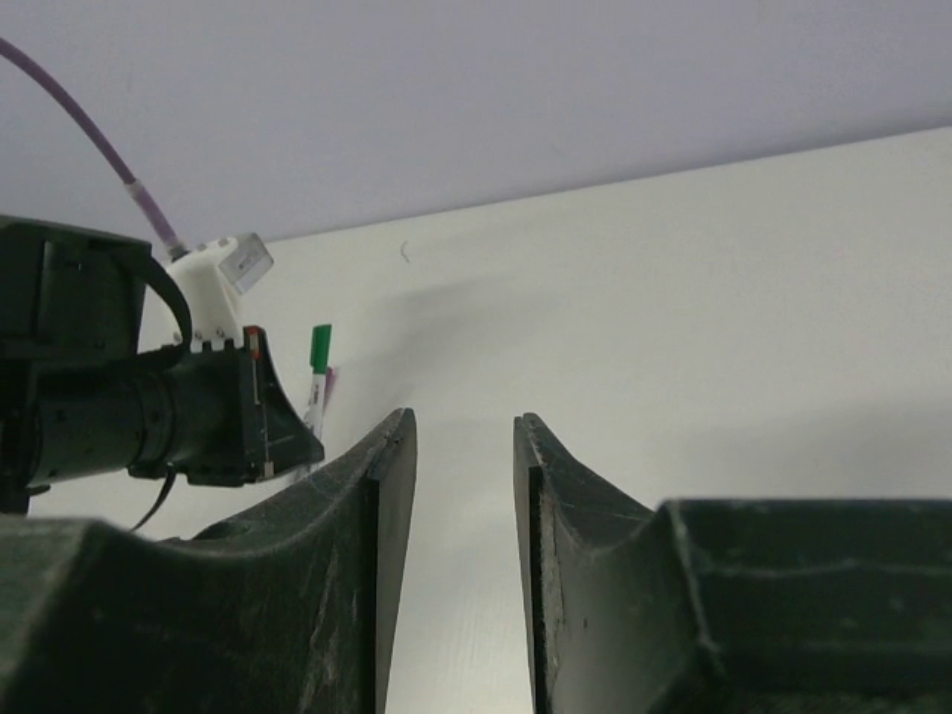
In this image, how far are the gripper's fingertips from the green cap @ (322, 333)? Reply in plain English.
Straight-line range from the fingertips to the green cap @ (322, 333): 41.7 cm.
